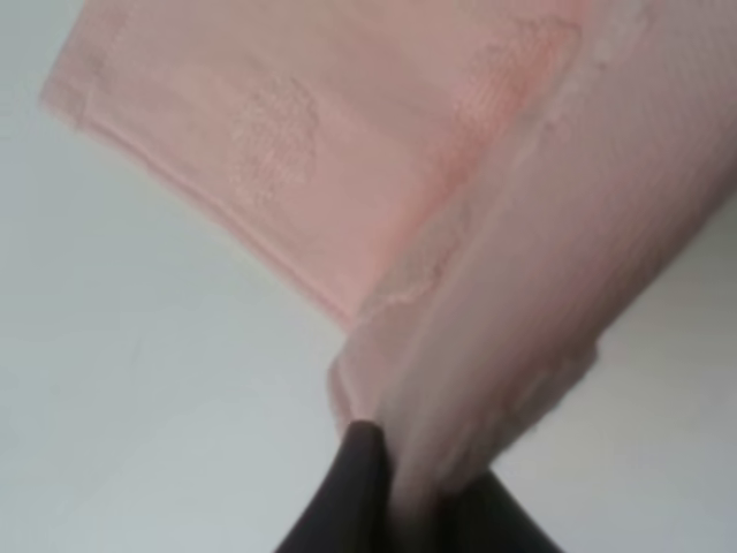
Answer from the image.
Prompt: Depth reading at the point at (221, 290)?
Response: 0.207 meters

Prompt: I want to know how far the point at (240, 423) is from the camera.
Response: 0.210 meters

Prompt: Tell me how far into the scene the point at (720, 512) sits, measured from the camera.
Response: 0.177 meters

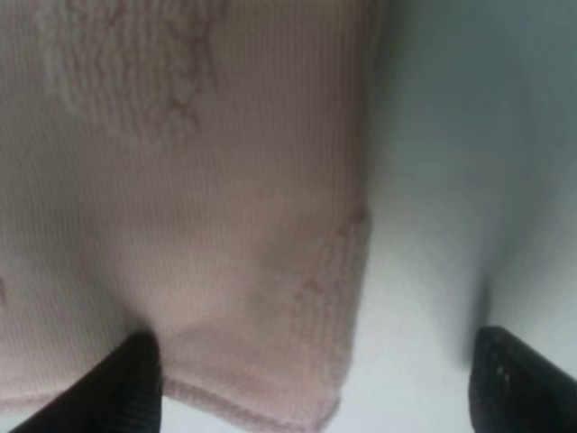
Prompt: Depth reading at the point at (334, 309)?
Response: 0.110 meters

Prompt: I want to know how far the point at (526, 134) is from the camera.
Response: 0.096 meters

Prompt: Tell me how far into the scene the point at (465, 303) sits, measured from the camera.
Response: 0.111 meters

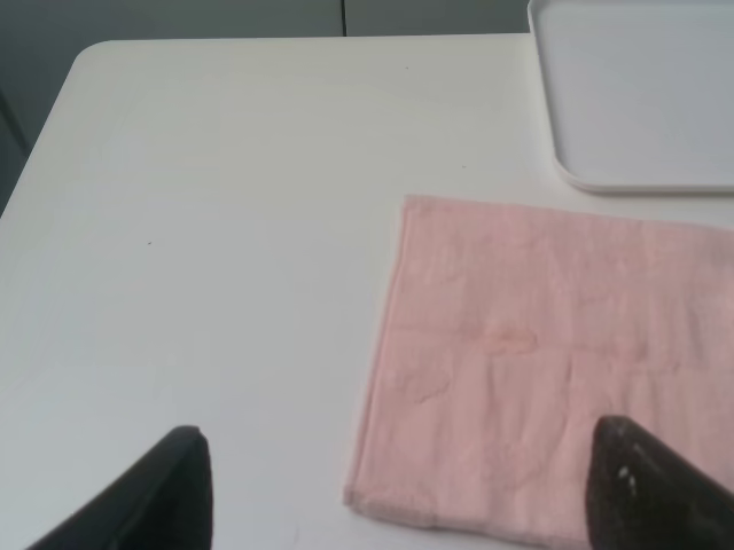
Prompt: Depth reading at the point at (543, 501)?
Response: 0.372 meters

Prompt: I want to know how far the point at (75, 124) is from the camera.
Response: 0.574 meters

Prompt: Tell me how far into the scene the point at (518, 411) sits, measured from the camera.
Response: 0.406 meters

